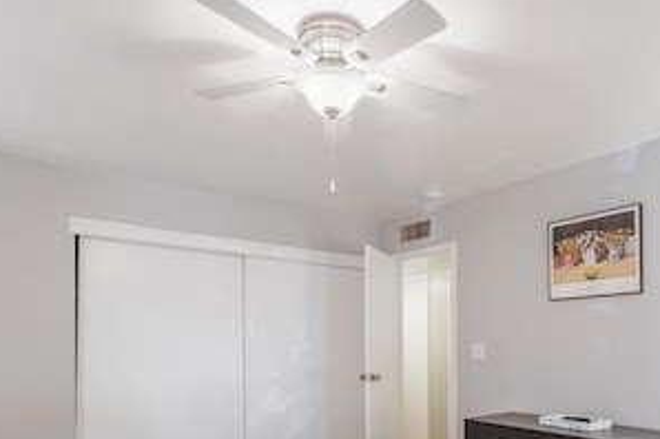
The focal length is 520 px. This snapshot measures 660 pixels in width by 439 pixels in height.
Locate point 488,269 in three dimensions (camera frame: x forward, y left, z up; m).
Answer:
(3.62, -1.18, -0.38)

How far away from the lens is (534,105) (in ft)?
7.97

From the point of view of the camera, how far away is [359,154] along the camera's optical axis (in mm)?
3188

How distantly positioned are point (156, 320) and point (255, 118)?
1717mm

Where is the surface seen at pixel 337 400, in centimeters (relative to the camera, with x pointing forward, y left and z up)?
(427, -9, -157)

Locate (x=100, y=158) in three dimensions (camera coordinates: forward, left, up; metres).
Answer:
(3.46, 1.31, 0.30)

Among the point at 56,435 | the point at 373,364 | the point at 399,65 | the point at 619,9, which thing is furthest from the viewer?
the point at 373,364

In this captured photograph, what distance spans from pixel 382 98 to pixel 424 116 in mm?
304

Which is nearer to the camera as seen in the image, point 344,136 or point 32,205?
point 344,136

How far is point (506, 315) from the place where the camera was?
342 cm

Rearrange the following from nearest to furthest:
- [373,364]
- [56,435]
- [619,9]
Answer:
[619,9] < [56,435] < [373,364]

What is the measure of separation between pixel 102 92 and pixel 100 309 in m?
1.55

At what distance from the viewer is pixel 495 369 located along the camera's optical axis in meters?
3.44

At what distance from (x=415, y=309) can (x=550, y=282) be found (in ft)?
9.42

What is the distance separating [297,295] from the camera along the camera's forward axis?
14.0 feet

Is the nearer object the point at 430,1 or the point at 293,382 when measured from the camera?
the point at 430,1

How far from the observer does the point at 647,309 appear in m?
2.57

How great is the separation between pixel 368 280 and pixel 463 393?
3.72ft

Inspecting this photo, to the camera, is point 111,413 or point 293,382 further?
point 293,382

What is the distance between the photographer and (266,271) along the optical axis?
13.7ft

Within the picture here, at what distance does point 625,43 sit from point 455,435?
2.88 metres

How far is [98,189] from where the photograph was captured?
3.69 meters

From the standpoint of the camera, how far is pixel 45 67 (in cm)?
241
